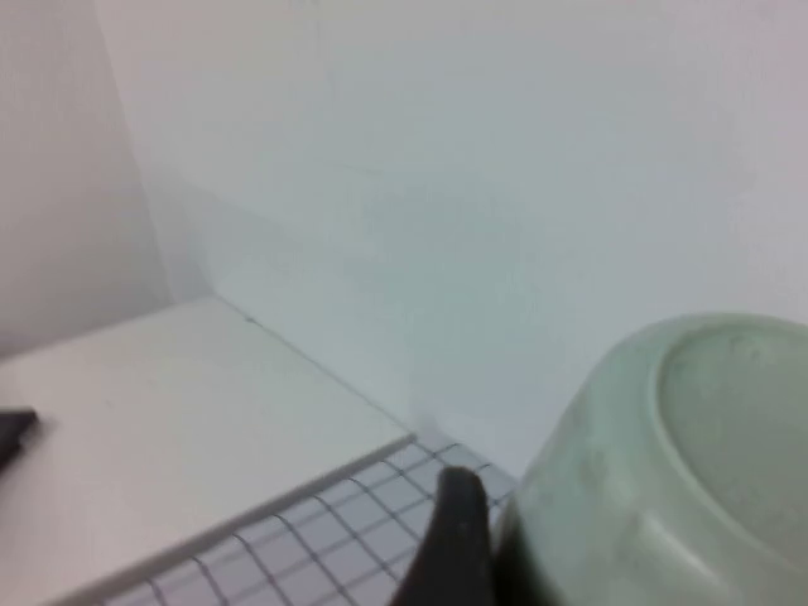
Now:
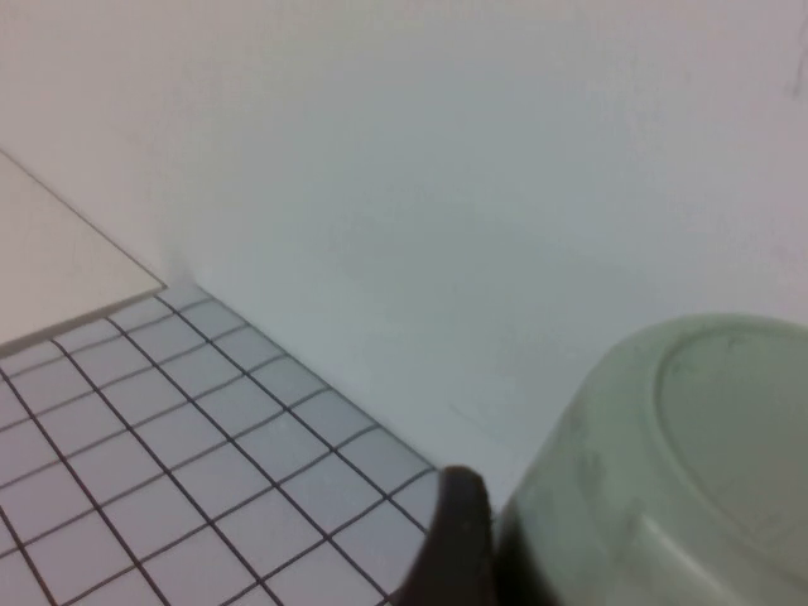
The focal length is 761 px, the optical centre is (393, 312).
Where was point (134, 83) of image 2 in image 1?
[409, 300]
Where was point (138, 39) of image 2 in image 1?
[416, 274]
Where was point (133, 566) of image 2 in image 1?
out of view
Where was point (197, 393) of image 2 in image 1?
hidden
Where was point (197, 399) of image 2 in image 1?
hidden
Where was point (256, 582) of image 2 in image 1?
out of view
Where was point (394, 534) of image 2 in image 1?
out of view
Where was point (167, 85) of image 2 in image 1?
[437, 303]
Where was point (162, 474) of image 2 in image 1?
hidden
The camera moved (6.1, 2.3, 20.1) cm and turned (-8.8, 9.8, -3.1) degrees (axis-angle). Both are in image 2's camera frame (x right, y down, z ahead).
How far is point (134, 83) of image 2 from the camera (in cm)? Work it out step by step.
Match in image 1: (409, 300)
Lens distortion: small
Without the rotation = (409, 300) rotated by (8.8, -9.8, 3.1) degrees = (281, 178)
Disparity in x = 281 - 134 = 147 px
Pixels from centre = 281 - 393 = -112 px
Depth = (focal length * move right - pixels from centre * move ahead) / disparity = (761 * 6.1 - (-112) * 20.1) / 147 = (4642.1 - (-2251.2)) / 147 = 6893.3 / 147 = 46.9 cm
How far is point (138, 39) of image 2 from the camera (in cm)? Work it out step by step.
Match in image 1: (416, 274)
Lens distortion: small
Without the rotation = (416, 274) rotated by (8.8, -9.8, 3.1) degrees = (289, 152)
Disparity in x = 289 - 138 = 151 px
Pixels from centre = 289 - 393 = -104 px
Depth = (focal length * move right - pixels from centre * move ahead) / disparity = (761 * 6.1 - (-104) * 20.1) / 151 = (4642.1 - (-2090.4)) / 151 = 6732.5 / 151 = 44.6 cm
